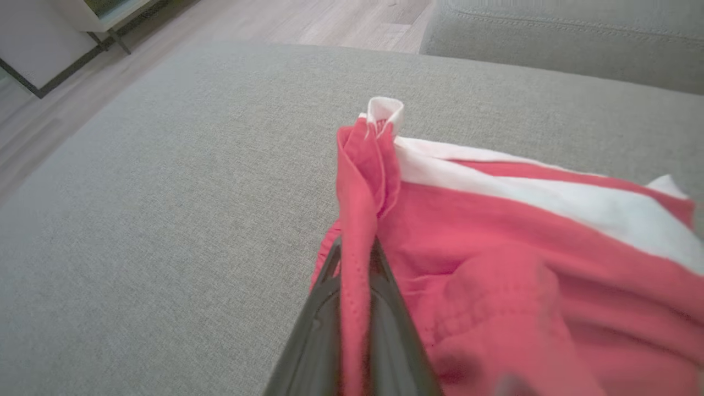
Prompt: Estimate how far from the lens the point at 572,88 is. In centimeters, please. No need to be exact.
Response: About 20 cm.

Prompt: Tell me the distance from the camera to the point at 133,324. In centimeters, please. No need to be exact.
Response: Depth: 18 cm.

Prompt: Tell me the distance from the camera to the point at 246,104. In centimeters, please. No need to be exact.
Response: Roughly 29 cm from the viewpoint.

Prompt: Tell me how far into the scene the point at 280,32 sits, measured from the camera. In centimeters, please. No need to be exact.
Response: Roughly 128 cm from the viewpoint.

